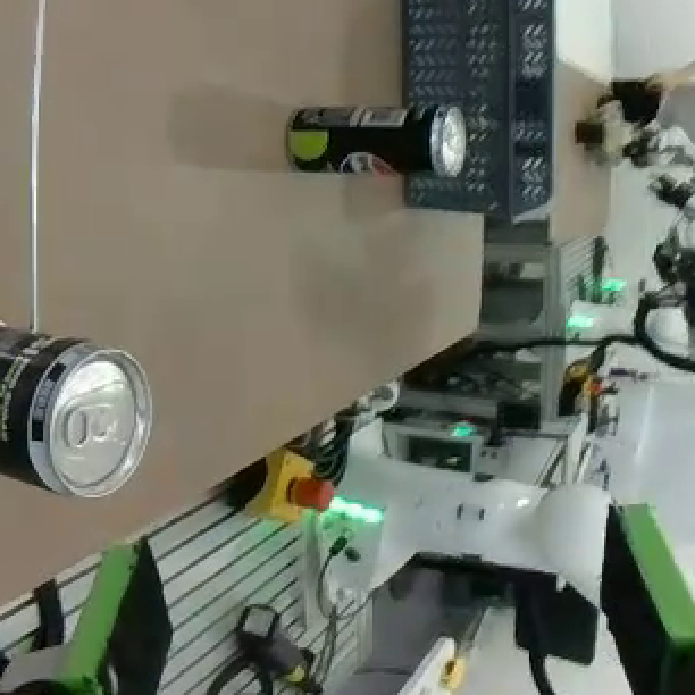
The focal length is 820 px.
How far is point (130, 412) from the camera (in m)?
0.30
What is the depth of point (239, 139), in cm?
60.7
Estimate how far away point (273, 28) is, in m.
0.63
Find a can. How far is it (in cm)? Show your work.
Position in the image: (330, 137)
Endpoints: (289, 141), (466, 141)
Span in the image = 466 - 289 = 177 px
True span: about 14.7 cm
Depth = focal length * true span / span in the image = 820 * 14.7 / 177 = 68.1 cm
